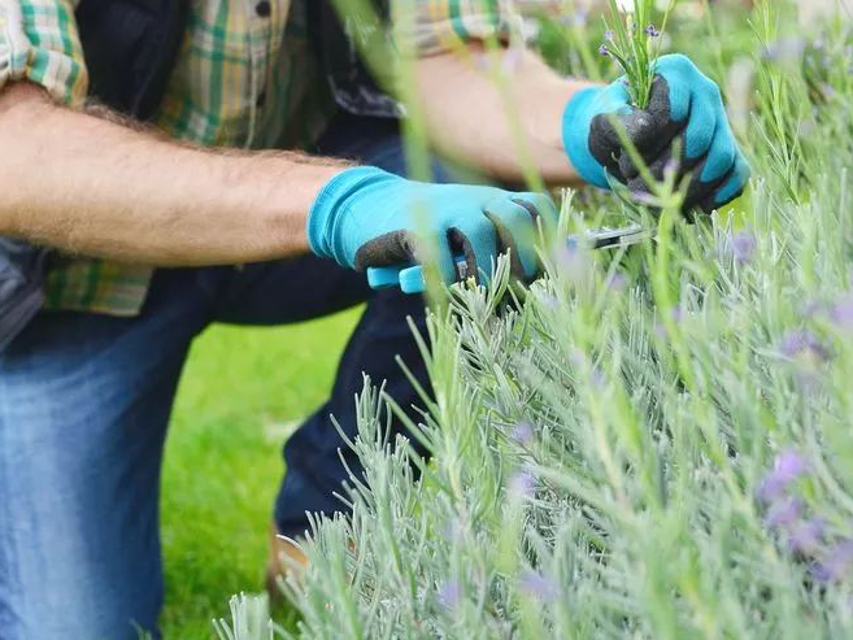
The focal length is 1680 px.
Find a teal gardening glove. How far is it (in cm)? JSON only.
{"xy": [439, 209], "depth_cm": 101.6}
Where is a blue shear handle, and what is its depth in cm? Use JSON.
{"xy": [416, 277], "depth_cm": 98.6}
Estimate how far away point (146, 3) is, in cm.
142.1
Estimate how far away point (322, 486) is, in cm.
143.5
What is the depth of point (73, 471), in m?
1.521
